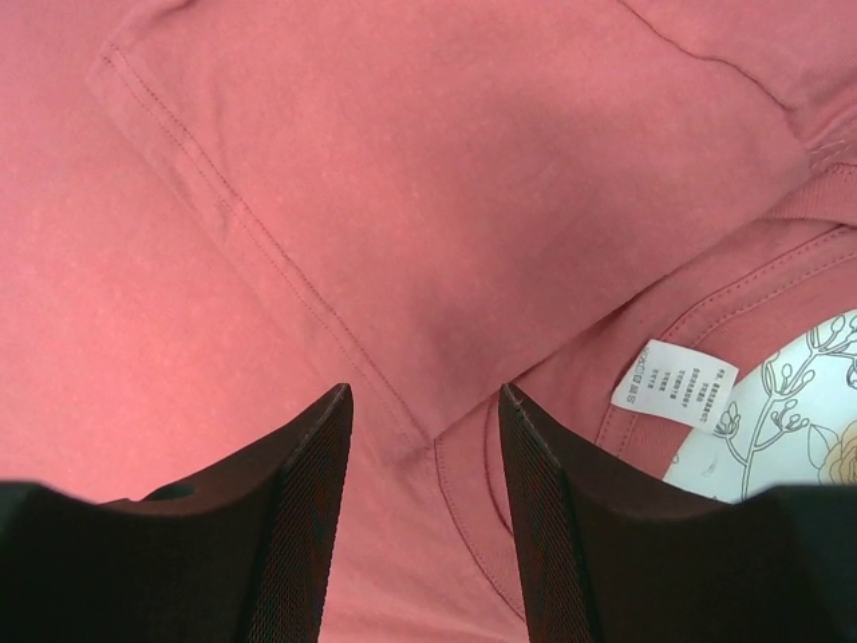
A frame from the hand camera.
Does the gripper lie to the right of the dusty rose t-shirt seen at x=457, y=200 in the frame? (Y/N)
N.
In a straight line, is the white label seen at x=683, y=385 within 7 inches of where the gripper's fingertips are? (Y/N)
Y.
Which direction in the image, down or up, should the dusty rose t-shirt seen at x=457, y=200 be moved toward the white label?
down
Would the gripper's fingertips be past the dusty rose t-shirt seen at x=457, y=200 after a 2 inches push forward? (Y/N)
N.
